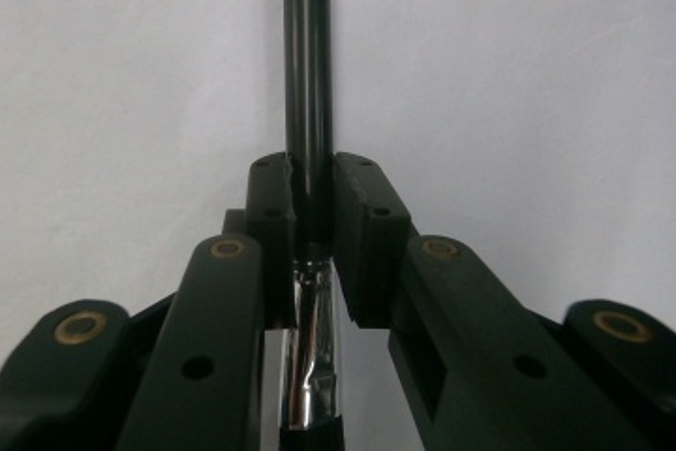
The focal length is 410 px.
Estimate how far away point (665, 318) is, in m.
0.12
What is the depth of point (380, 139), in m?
0.12
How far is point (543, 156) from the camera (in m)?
0.12
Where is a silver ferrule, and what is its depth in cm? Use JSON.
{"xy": [310, 376], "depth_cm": 9.8}
